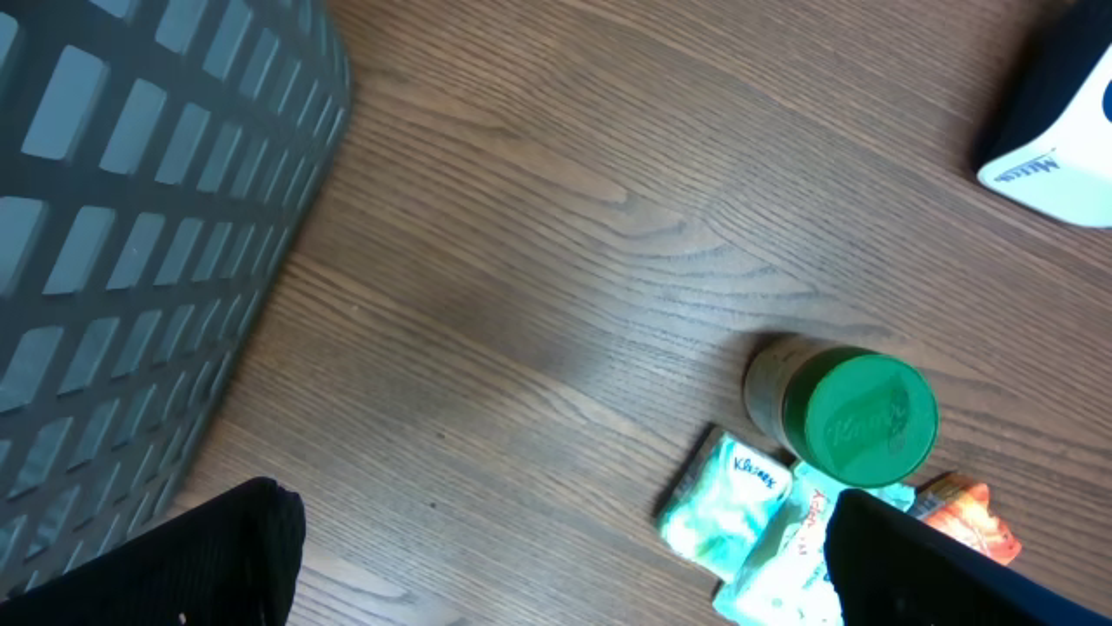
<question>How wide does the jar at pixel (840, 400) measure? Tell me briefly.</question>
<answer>roughly 6.0 cm</answer>
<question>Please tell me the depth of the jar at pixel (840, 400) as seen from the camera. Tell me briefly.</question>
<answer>26.5 cm.</answer>
